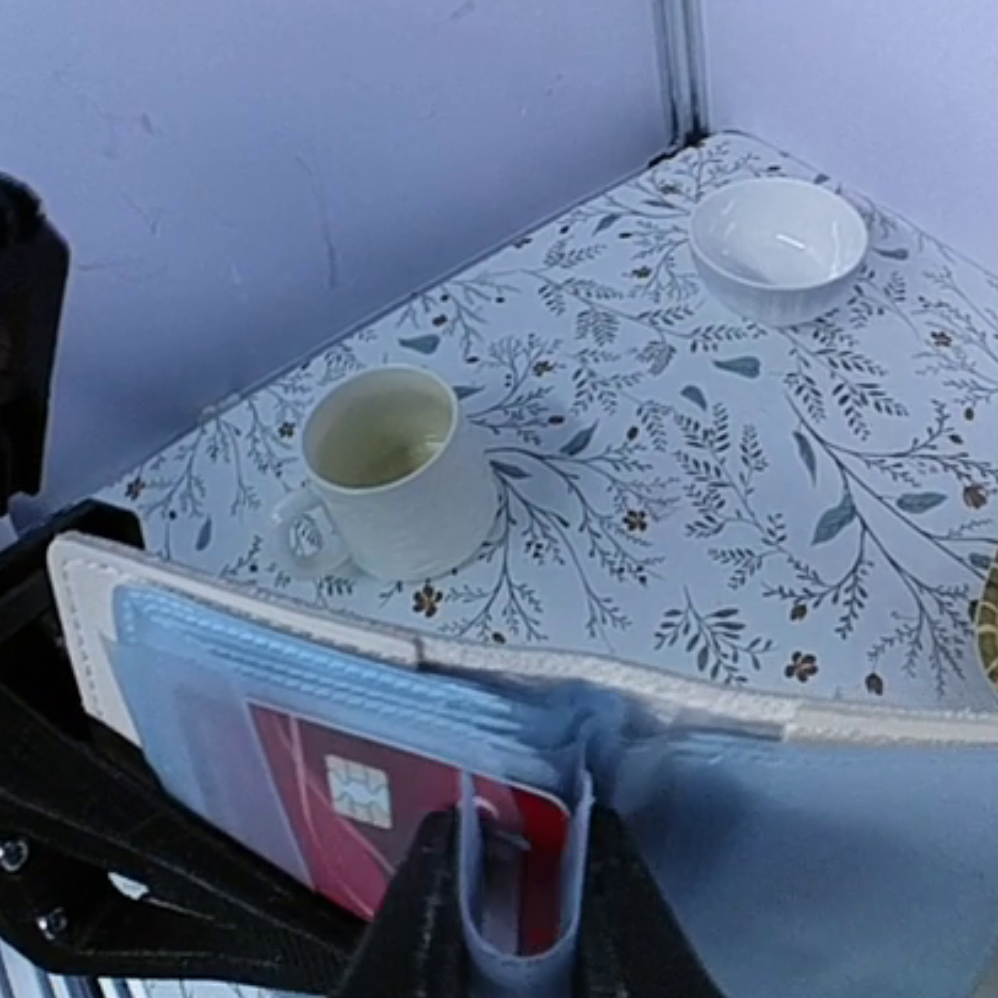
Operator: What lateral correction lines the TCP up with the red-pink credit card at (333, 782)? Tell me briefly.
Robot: Around 23 mm to the left.
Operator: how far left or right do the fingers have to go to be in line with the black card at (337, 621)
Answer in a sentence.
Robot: I can't see the black card here.
